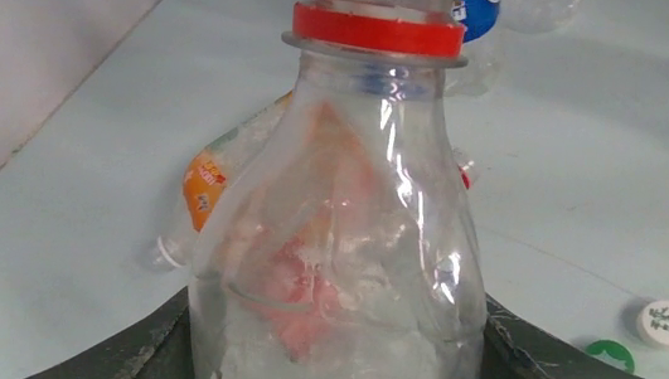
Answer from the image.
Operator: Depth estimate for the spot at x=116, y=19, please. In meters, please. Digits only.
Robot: 0.659
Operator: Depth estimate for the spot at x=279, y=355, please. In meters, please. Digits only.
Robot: 0.092
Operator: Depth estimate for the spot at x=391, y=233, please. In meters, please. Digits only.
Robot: 0.092
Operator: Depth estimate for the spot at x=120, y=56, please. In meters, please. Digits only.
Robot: 0.640
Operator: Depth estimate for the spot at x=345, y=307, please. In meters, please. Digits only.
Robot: 0.091
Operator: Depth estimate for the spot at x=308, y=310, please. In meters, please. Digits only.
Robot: 0.091
